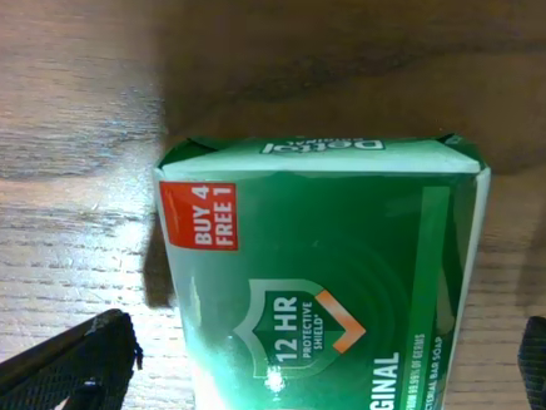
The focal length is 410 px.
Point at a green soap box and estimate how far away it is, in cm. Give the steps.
Position in the image: (326, 251)
Edge pixels: (173, 284), (469, 279)
Size in the image = sqrt((469 - 173)^2 + (284 - 279)^2) = 296 px
Actual size ≈ 5.2 cm
Depth = focal length * actual size / size in the image = 410 * 5.2 / 296 = 7.2 cm
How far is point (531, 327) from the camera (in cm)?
9.0
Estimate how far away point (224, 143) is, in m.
0.081
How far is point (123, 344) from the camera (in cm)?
9.2
